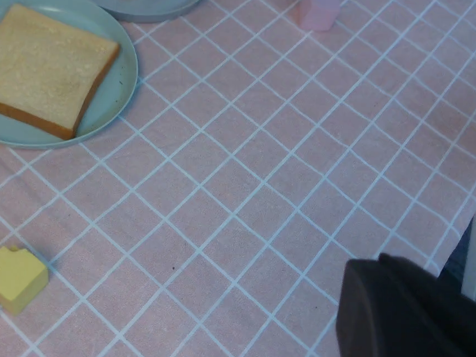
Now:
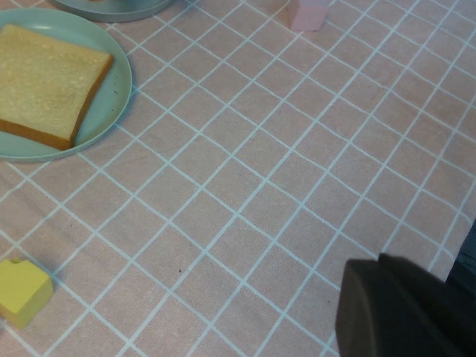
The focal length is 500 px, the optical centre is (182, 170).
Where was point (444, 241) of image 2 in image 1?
[433, 254]
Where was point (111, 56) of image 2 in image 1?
[118, 45]
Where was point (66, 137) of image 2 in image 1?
[69, 126]
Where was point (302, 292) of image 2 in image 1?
[290, 296]
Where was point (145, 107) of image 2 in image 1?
[149, 100]
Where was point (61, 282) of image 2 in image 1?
[57, 271]
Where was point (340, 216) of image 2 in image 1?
[333, 223]
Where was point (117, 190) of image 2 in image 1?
[116, 183]
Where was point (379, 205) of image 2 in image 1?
[373, 215]
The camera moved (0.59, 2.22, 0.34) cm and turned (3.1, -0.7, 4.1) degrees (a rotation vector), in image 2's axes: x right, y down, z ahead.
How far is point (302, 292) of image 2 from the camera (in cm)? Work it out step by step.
Same point in image 1: (290, 296)
Lens distortion: small
Without the rotation = (290, 296) rotated by (-3.1, 0.7, -4.1) degrees = (308, 317)
Shift in y = 317 - 292 = 25 px
Pixels from centre = 317 - 170 = 147 px
Depth = (focal length × move down - pixels from centre × move ahead) / shift = (500 × 2.22 - 147 × 0.34) / 25 = (1110 - 49.98) / 25 = 1060.02 / 25 = 42.4 cm
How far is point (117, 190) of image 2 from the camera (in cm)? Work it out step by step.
Same point in image 1: (116, 183)
Lens distortion: small
Without the rotation = (116, 183) rotated by (-3.1, 0.7, -4.1) degrees = (124, 215)
Shift in y = 215 - 190 = 25 px
Pixels from centre = 215 - 170 = 45 px
Depth = (focal length × move down - pixels from centre × move ahead) / shift = (500 × 2.22 - 45 × 0.34) / 25 = (1110 - 15.3) / 25 = 1094.7 / 25 = 43.8 cm
